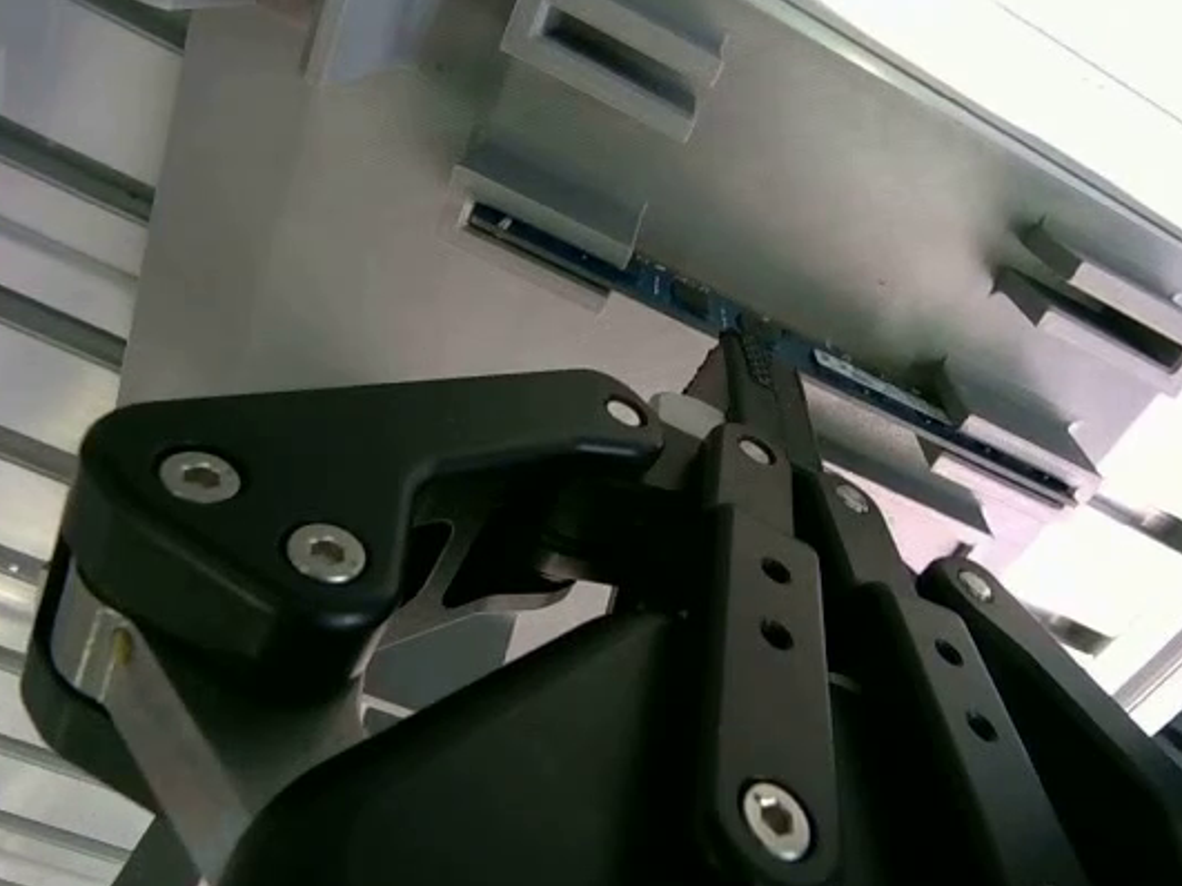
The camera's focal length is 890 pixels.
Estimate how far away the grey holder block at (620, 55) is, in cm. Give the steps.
Actual size ≈ 3.4 cm
Opposite edges: (515, 8), (702, 92)
Size in pixels = sqrt((702 - 515)^2 + (92 - 8)^2) = 205 px
Depth = focal length * actual size / size in pixels = 890 * 3.4 / 205 = 14.8 cm
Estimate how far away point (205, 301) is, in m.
0.195
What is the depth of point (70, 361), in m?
0.211
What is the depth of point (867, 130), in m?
0.174
